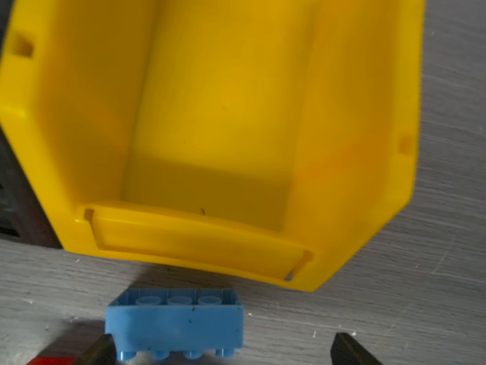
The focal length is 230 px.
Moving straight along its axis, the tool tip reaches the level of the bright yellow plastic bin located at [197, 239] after 0.8 inches.
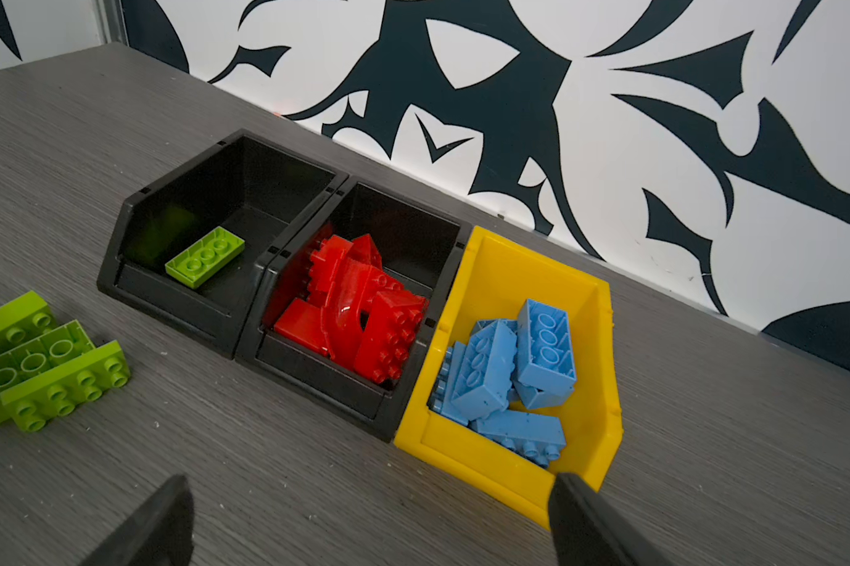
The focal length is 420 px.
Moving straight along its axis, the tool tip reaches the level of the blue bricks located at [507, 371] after 6.0 inches.
